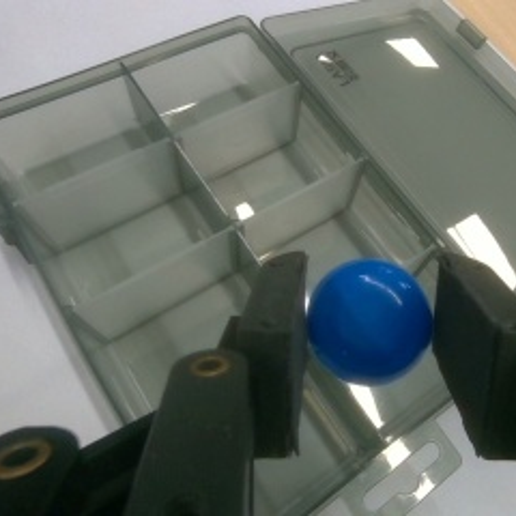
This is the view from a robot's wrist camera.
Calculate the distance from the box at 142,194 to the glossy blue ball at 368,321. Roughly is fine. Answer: 15 centimetres
